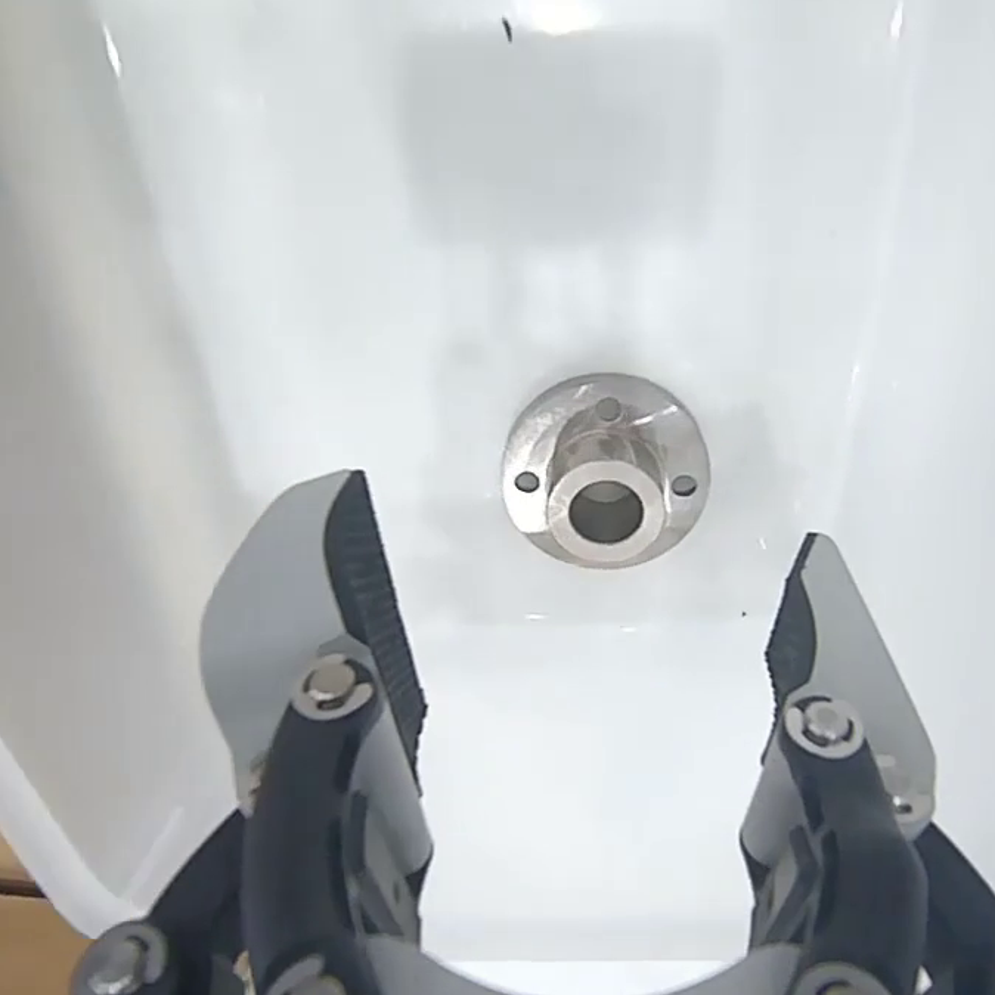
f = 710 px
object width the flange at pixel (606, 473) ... 6 cm
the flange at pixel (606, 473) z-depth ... 17 cm
